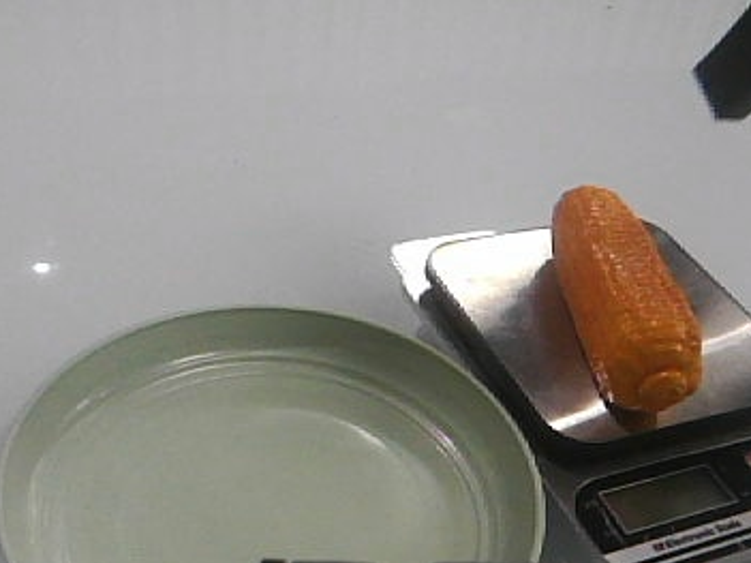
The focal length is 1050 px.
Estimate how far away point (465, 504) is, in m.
0.415
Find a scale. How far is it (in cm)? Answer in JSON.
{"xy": [685, 493], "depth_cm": 41.8}
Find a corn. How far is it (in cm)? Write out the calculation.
Location: (638, 328)
Edges: (572, 317), (672, 278)
Apparent span = √((672 - 572)² + (317 - 278)²) = 107 px
True span ≈ 4.3 cm
Depth = focal length · true span / apparent span = 1050 · 4.3 / 107 = 42.2 cm
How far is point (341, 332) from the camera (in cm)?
46.3
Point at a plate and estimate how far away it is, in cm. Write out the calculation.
Location: (215, 442)
Edges: (1, 536), (524, 445)
Apparent span = √((524 - 1)² + (536 - 445)²) = 531 px
True span ≈ 19.5 cm
Depth = focal length · true span / apparent span = 1050 · 19.5 / 531 = 38.6 cm
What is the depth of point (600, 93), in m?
0.741
